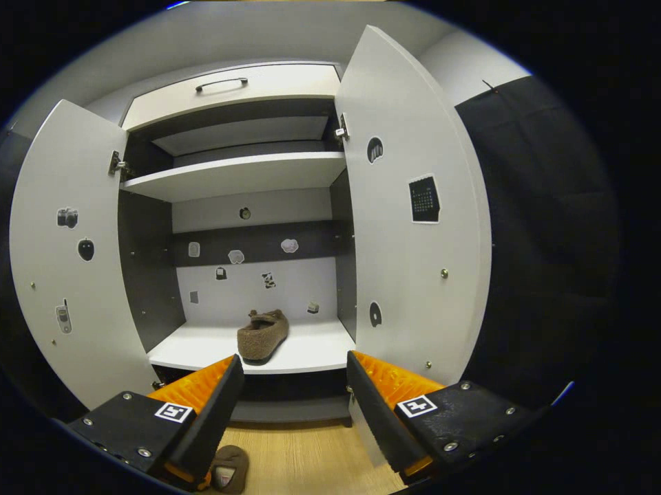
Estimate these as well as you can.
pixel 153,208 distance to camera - 45.0 cm
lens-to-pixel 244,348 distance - 38.0 cm
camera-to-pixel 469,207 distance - 13.1 cm
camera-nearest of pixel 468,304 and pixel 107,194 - pixel 468,304
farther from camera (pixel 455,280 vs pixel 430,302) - pixel 430,302
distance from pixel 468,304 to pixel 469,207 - 7.7 cm
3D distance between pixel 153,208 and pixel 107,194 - 20.1 cm
